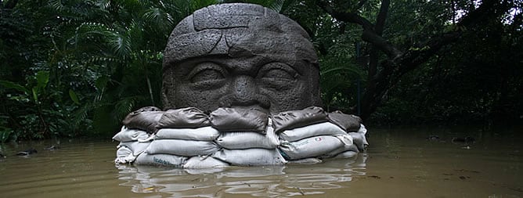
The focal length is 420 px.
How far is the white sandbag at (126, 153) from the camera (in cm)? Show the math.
Endpoints: (116, 156), (136, 156)
Real span ≈ 18.1 cm
Span in pixels = 136 - 116 = 20 px
Distance from the camera = focal length · real span / span in pixels = 420 · 18.1 / 20 = 380.1 cm
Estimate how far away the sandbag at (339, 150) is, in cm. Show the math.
Endpoints: (319, 156), (357, 148)
Real span ≈ 35.5 cm
Span in pixels = √((357 - 319)² + (156 - 148)²) = 39 px
Distance from the camera = focal length · real span / span in pixels = 420 · 35.5 / 39 = 382.3 cm
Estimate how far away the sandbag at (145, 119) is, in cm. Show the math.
Endpoints: (123, 119), (159, 119)
Real span ≈ 34.5 cm
Span in pixels = 159 - 123 = 36 px
Distance from the camera = focal length · real span / span in pixels = 420 · 34.5 / 36 = 402.5 cm
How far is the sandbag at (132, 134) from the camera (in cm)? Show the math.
Endpoints: (112, 138), (148, 136)
Real span ≈ 34.7 cm
Span in pixels = √((148 - 112)² + (138 - 136)²) = 36 px
Distance from the camera = focal length · real span / span in pixels = 420 · 34.7 / 36 = 404.8 cm
